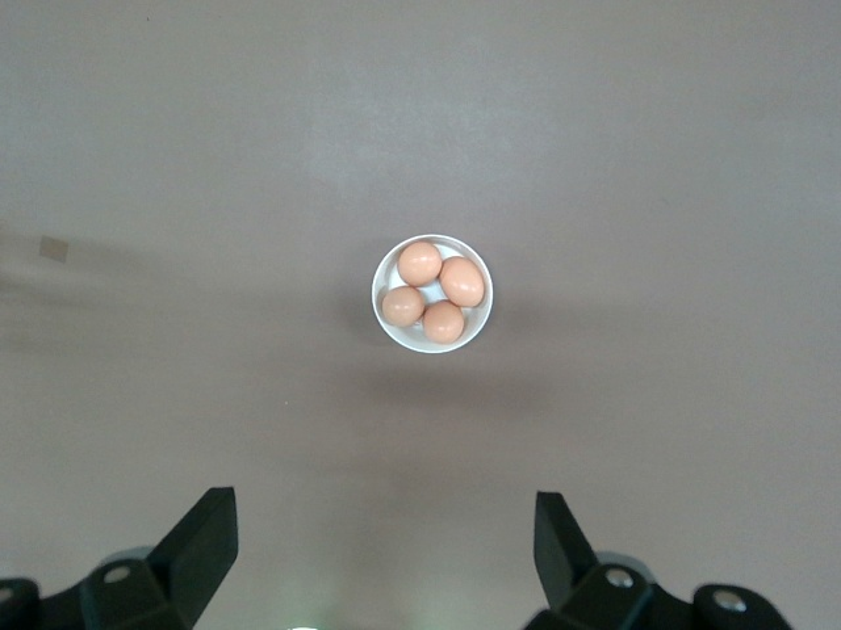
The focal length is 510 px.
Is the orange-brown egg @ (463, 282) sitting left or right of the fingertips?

right

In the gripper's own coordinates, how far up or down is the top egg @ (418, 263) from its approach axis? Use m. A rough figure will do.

0.07 m up

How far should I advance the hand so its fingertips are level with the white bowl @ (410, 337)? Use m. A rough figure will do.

0.36 m

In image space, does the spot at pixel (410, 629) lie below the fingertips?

yes

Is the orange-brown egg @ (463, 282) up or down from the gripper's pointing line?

up

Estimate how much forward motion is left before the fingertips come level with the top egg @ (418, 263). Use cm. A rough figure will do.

34 cm

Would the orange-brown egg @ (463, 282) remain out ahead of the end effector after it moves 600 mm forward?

no

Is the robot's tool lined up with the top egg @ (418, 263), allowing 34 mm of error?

no

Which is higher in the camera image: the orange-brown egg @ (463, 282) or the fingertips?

the orange-brown egg @ (463, 282)

